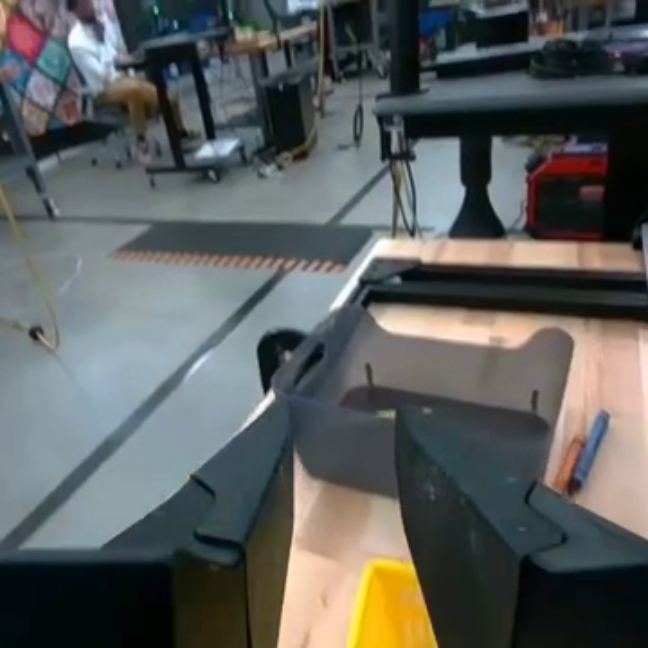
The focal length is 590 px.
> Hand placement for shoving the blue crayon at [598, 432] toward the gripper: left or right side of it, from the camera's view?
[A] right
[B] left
[A]
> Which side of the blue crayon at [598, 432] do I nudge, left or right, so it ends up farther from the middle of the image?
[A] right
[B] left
[B]
